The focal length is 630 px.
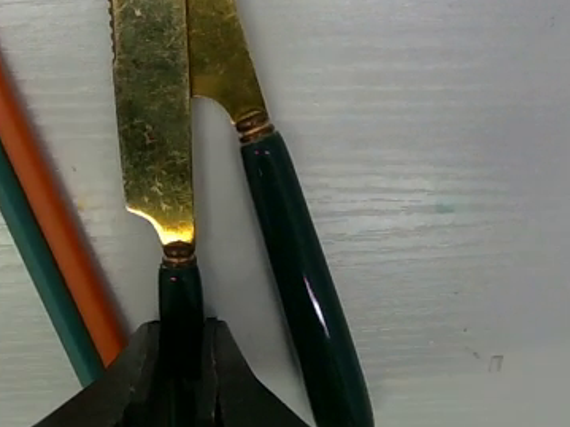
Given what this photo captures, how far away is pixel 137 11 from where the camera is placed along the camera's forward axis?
0.400 ft

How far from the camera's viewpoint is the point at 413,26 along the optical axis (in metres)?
0.132

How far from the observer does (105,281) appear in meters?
0.142

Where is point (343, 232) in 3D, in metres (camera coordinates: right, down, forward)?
(0.013, 0.004, 0.145)

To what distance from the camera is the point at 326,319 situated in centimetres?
14.5

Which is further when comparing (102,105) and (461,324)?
(461,324)

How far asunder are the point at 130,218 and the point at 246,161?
2.9 cm

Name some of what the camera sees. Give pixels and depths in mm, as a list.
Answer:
- knife (150, 45): 124 mm

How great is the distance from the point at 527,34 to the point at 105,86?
8.6 cm

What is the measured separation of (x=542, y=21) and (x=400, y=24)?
0.028 meters

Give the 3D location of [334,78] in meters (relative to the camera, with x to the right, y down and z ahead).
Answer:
(0.010, -0.028, 0.134)

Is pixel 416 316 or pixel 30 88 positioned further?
pixel 416 316

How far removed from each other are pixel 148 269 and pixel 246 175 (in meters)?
0.032

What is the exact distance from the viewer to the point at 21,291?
140 mm

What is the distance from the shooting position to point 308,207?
142 millimetres

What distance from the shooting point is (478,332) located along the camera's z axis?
0.157 metres

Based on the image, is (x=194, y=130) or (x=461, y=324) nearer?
(x=194, y=130)

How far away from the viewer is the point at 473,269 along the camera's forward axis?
0.152 meters
